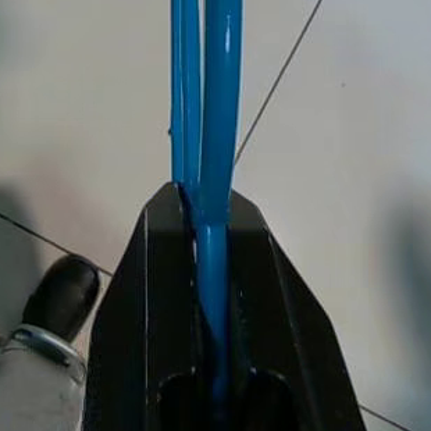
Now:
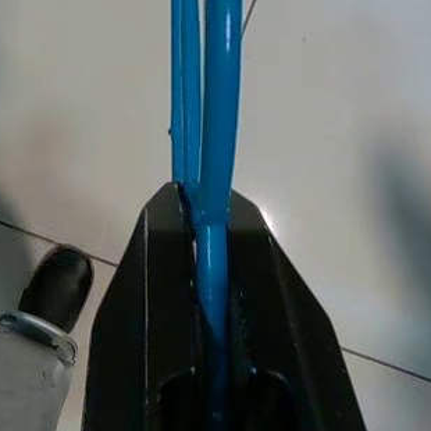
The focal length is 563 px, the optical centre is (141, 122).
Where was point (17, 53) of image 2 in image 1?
[56, 60]
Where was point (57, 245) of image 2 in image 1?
[67, 254]
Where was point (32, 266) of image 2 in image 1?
[41, 272]
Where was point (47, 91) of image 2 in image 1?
[81, 102]
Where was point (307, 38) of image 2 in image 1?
[344, 85]
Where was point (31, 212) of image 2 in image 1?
[48, 219]
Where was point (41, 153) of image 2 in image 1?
[65, 162]
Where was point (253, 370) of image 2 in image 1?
on the gripper
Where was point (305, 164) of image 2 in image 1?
[323, 210]
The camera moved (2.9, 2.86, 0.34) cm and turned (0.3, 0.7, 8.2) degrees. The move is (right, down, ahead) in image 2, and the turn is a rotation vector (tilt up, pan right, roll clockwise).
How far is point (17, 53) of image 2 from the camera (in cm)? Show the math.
Same point in image 1: (56, 60)
Lens distortion: small
Corrected for the turn = (56, 60) rotated by (-0.3, -0.7, -8.2) degrees = (41, 76)
Disparity in x = 41 - 17 = 24 px
Pixels from centre = 41 - 141 = -100 px
Depth = (focal length · move right - pixels from centre · move ahead) / disparity = (563 · 2.9 - (-100) · 0.34) / 24 = (1632.7 - (-34)) / 24 = 1666.7 / 24 = 69.4 cm
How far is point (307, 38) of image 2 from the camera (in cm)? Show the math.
Same point in image 1: (344, 85)
Lens distortion: small
Corrected for the turn = (344, 85) rotated by (-0.3, -0.7, -8.2) degrees = (329, 60)
Disparity in x = 329 - 307 = 22 px
Pixels from centre = 329 - 141 = 188 px
Depth = (focal length · move right - pixels from centre · move ahead) / disparity = (563 · 2.9 - 188 · 0.34) / 22 = (1632.7 - 63.92) / 22 = 1568.78 / 22 = 71.3 cm
